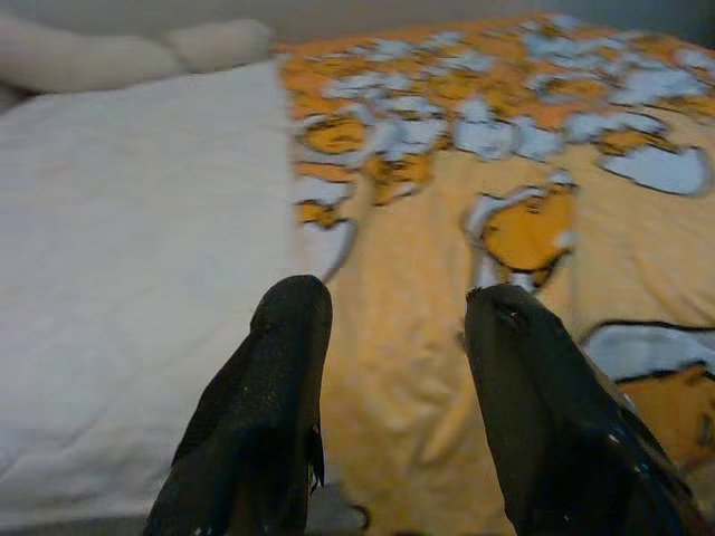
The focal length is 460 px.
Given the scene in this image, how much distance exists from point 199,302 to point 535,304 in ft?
1.46

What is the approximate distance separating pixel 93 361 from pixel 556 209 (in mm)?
496

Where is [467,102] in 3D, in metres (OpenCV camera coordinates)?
(0.184, -0.290, 0.773)

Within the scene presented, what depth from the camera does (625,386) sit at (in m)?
0.40

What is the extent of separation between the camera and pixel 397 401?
1.262 feet

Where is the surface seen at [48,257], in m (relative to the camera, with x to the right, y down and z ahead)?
(-0.395, -0.017, 0.568)

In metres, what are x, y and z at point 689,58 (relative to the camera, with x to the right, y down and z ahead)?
(0.616, -0.398, 0.834)

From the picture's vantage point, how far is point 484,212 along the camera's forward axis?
49.7 cm

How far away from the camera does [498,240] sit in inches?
17.94

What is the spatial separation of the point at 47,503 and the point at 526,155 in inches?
25.12

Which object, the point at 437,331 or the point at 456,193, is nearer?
the point at 437,331

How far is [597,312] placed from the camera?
0.41 m

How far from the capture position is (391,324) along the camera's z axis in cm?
40.9

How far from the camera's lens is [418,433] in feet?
1.25

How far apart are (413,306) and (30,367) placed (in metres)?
0.37

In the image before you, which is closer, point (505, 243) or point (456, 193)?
point (505, 243)

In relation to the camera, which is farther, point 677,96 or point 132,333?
point 677,96

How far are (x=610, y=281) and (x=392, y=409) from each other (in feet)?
0.79

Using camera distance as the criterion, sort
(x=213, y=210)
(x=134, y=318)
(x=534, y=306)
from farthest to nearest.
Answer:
(x=213, y=210) > (x=134, y=318) > (x=534, y=306)

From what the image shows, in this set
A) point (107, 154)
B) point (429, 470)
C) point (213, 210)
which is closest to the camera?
point (429, 470)

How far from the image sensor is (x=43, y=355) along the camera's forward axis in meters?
0.44

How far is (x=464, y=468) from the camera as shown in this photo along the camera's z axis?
38.5 cm

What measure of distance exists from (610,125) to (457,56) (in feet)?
1.66
